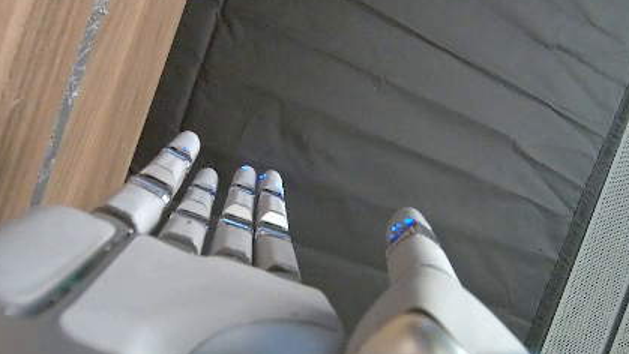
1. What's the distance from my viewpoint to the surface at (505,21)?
62.6 cm
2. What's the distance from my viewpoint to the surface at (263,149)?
53.2 cm
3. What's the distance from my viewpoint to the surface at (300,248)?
56.3 cm
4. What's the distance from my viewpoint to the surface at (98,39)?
25.2 cm
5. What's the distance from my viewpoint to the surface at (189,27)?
48.8 cm
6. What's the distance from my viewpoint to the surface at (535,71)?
65.1 cm
